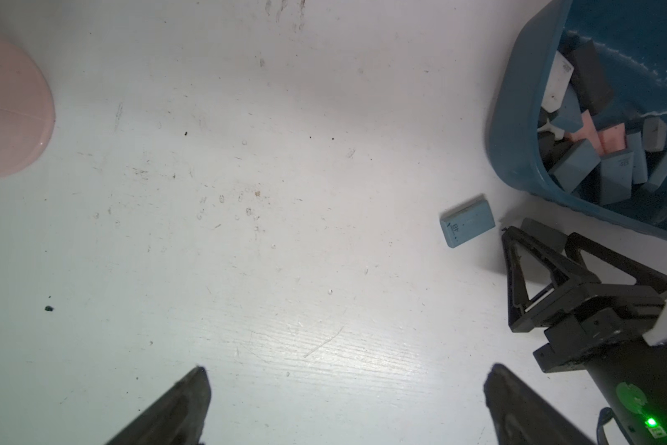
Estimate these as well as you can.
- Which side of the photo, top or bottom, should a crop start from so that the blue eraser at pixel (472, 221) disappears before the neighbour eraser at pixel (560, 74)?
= bottom
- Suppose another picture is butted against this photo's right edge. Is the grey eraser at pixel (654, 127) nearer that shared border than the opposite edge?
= yes
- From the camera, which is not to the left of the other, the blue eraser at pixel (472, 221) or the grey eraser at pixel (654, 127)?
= the grey eraser
